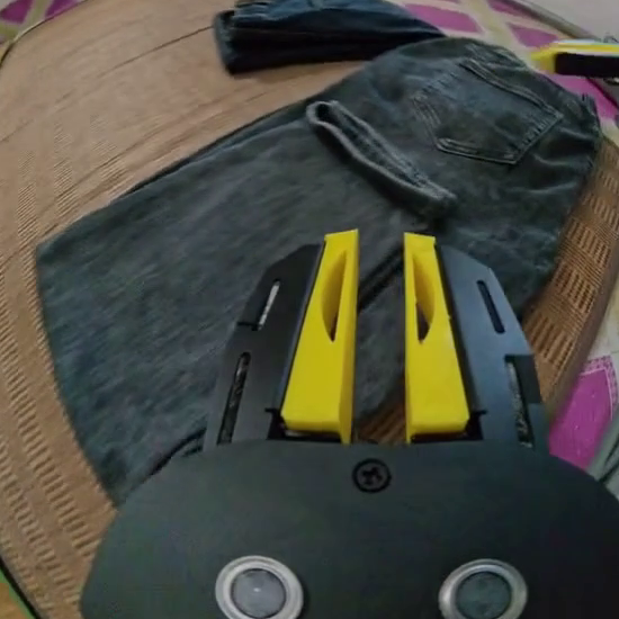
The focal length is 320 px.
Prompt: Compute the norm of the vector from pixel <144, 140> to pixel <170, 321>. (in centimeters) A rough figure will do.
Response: 24 centimeters

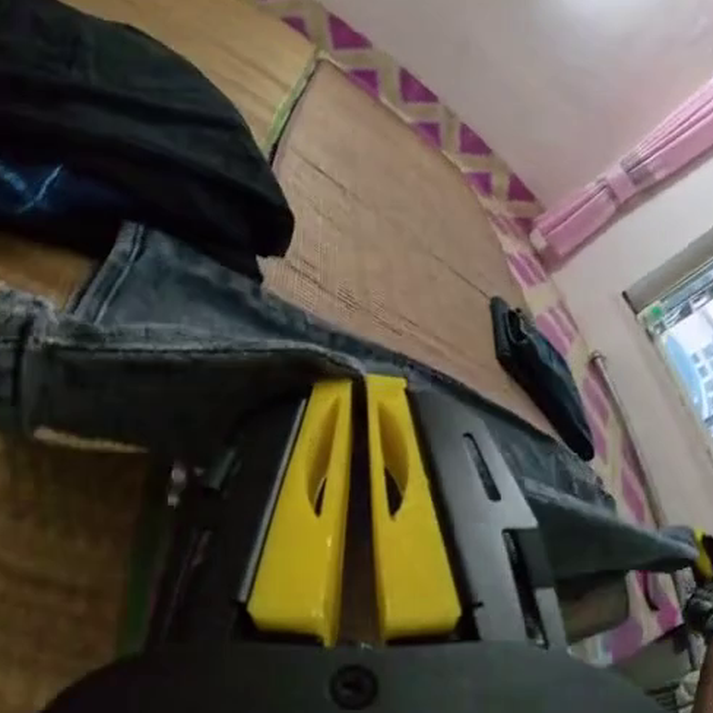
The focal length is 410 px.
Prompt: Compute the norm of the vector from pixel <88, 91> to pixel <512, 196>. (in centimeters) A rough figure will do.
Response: 228 centimeters

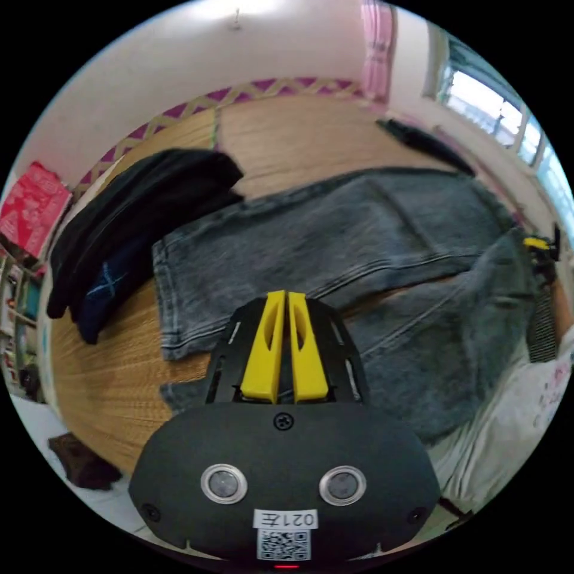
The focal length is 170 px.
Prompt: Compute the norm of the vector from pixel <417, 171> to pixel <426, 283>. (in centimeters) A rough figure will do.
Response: 34 centimeters

